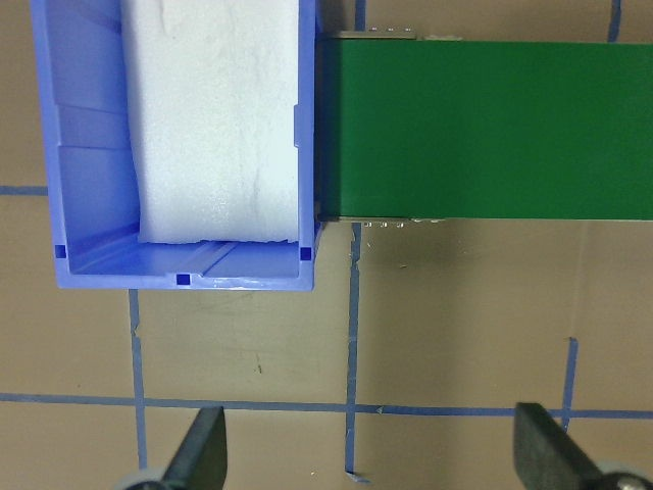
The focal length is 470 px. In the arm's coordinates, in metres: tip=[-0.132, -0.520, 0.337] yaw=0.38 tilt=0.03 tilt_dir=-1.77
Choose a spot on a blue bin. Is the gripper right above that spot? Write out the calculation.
Blue bin: pixel (98, 250)
Spot straight below the gripper: (349, 255)
Gap right in the picture ~ -0.216 m
Gap up in the picture ~ 0.023 m
Picture right, in the arm's axes = (cos(yaw), sin(yaw)) = (cos(0.38), sin(0.38)) = (0.929, 0.371)
Picture up, in the arm's axes = (-sin(yaw), cos(yaw)) = (-0.371, 0.929)
Move = gap right * picture right + gap up * picture up = -0.216 * (0.929, 0.371) + 0.023 * (-0.371, 0.929) = (-0.209, -0.059) m
New position = tip + move = (-0.132, -0.520) + (-0.209, -0.059) = (-0.341, -0.579) m
Distance to move = sqrt((-0.209)**2 + (-0.059)**2) = 0.217 m
Lined up (within 0.02 m)? 0.217 >= 0.02, so no
